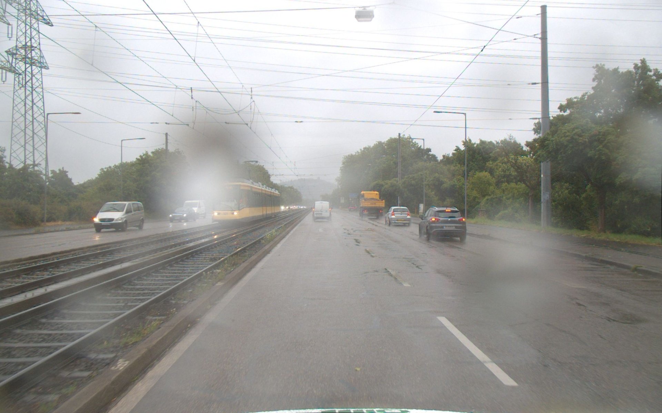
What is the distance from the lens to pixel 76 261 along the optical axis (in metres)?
16.5

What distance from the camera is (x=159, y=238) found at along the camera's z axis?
88.5 ft

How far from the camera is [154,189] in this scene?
233 feet

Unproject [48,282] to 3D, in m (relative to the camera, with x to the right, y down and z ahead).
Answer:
(-5.98, 1.57, 11.57)

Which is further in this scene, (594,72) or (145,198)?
(145,198)

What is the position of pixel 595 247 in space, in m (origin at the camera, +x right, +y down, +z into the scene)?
(8.35, 1.37, 17.95)

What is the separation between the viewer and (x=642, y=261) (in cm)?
1406

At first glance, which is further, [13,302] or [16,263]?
[16,263]

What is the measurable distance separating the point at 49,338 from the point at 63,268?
8716mm

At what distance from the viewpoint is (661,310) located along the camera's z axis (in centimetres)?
800

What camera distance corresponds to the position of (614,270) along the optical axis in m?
13.2

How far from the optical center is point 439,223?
23.8 meters

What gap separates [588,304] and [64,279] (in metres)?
10.5

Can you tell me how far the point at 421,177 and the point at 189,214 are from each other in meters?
27.0

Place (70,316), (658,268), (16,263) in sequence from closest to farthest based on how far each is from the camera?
(70,316), (658,268), (16,263)

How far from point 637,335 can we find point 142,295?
8.11m

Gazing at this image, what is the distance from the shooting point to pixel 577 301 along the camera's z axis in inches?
352

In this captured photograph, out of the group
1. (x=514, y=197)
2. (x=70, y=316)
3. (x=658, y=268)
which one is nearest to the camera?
(x=70, y=316)

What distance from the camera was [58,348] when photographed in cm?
661

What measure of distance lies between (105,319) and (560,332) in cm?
633

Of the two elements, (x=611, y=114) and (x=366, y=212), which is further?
(x=366, y=212)

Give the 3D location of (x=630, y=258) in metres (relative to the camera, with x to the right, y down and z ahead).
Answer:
(7.76, 1.40, 14.67)

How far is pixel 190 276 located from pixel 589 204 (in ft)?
87.1
